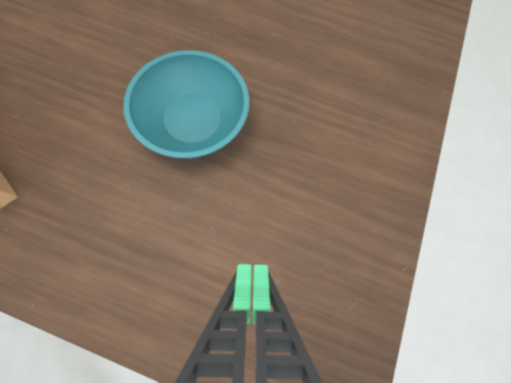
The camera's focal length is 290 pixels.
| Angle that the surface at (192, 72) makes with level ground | 47 deg |
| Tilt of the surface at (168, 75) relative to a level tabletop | 49 deg |
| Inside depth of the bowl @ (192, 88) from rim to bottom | 26 mm |
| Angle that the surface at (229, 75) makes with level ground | 63 deg |
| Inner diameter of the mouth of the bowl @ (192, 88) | 96 mm |
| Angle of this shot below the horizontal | 73 deg |
